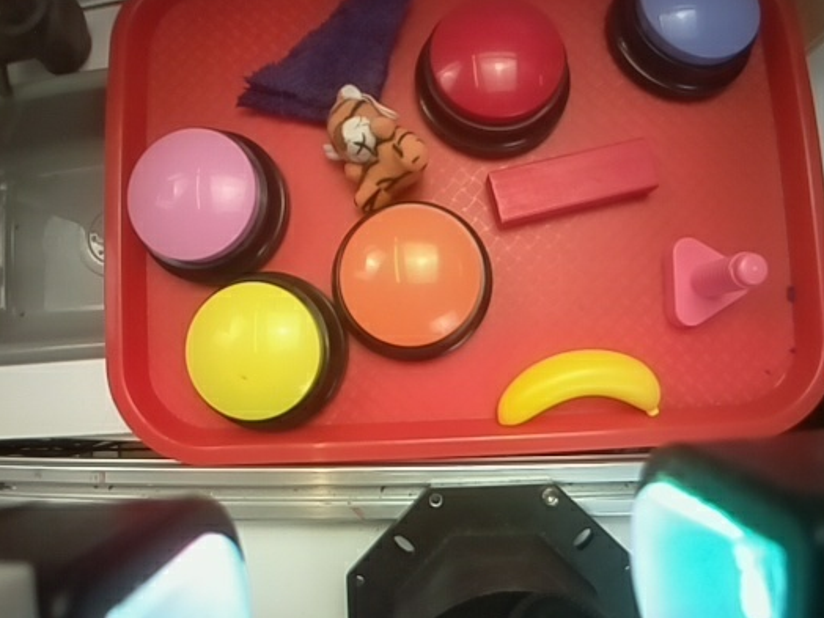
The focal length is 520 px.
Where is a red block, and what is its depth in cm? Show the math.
Pixel: (574, 181)
Endpoints: (493, 200), (654, 165)
Size in the image = sqrt((654 - 493)**2 + (200 - 165)**2) = 165 px
True size ~ 9.2 cm
Depth = focal length * true size / size in the image = 520 * 9.2 / 165 = 29.0 cm
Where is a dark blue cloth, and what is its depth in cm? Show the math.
Pixel: (345, 36)
Endpoints: (319, 26), (380, 97)
Size in the image = sqrt((380 - 319)**2 + (97 - 26)**2) = 94 px
True size ~ 5.2 cm
Depth = focal length * true size / size in the image = 520 * 5.2 / 94 = 28.8 cm
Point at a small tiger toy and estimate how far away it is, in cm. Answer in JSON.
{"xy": [371, 148], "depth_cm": 26.1}
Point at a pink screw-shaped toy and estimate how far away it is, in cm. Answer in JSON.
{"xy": [708, 275], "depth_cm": 26.3}
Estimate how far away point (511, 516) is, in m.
0.261
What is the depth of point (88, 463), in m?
0.280
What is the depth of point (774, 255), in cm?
29.5
